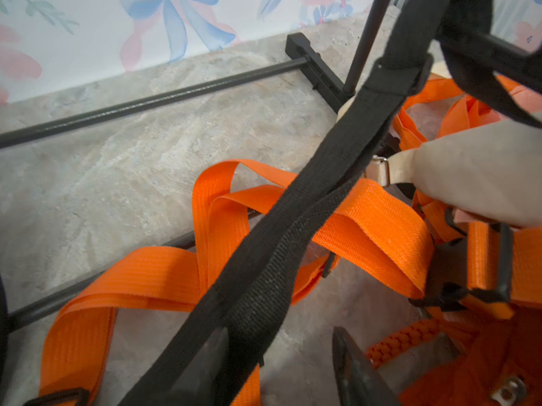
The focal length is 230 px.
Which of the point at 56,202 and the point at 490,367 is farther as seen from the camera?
the point at 56,202

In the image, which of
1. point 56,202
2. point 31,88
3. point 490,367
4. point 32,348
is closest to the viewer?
point 490,367

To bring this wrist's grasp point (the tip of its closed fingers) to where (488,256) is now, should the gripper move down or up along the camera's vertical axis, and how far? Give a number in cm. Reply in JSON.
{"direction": "up", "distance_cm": 2.6}

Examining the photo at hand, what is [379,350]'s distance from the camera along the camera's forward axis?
17.4cm

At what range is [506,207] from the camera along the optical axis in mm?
135

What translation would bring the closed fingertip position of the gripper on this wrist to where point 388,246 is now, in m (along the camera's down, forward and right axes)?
(-0.027, 0.044, 0.069)

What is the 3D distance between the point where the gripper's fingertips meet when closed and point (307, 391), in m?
0.118

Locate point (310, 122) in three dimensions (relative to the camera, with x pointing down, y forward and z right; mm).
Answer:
(-104, 315, 55)

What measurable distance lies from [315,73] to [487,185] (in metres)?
0.274

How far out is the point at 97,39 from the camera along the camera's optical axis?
1.058 ft

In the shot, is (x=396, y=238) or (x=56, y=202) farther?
(x=56, y=202)

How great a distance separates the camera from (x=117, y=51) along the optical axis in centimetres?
34.3

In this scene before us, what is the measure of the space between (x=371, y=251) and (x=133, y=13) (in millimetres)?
412

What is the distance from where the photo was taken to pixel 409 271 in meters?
0.140

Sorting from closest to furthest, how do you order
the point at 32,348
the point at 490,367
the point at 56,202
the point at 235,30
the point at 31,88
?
the point at 490,367
the point at 32,348
the point at 56,202
the point at 31,88
the point at 235,30

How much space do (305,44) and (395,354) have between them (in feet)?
1.304

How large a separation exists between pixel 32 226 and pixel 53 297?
0.278 ft

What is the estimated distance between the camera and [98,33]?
319 millimetres

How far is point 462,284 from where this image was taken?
0.117m

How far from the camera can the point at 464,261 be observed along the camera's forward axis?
123 mm

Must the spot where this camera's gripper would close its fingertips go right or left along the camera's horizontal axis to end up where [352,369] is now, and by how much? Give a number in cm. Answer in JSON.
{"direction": "right", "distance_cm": 2.1}

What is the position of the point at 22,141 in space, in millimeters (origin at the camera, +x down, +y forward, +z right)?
(-63, 260, -269)

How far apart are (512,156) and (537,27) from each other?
1.590ft

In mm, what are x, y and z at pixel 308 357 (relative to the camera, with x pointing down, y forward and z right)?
(119, 184, 31)

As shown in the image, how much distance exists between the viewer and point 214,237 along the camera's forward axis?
200 millimetres

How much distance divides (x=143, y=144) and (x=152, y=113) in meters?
0.049

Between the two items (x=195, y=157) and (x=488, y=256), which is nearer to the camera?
(x=488, y=256)
